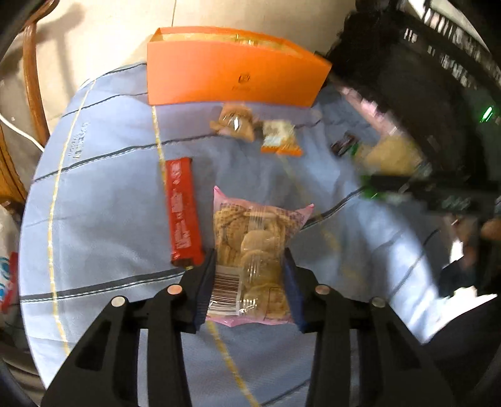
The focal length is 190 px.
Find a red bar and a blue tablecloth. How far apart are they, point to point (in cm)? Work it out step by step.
Red bar: at (183, 216), depth ~ 16.5 cm
Blue tablecloth: at (110, 219), depth ~ 15.8 cm
Difference across the image ~ 8.2 cm
Depth difference = 16.5 - 15.8 = 0.7 cm
Straight-line distance = sqrt(difference across the image**2 + depth difference**2) = sqrt(8.2**2 + 0.7**2) = 8.2 cm
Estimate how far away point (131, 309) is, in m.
0.064
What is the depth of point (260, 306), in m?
0.091
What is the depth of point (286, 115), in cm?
32.5
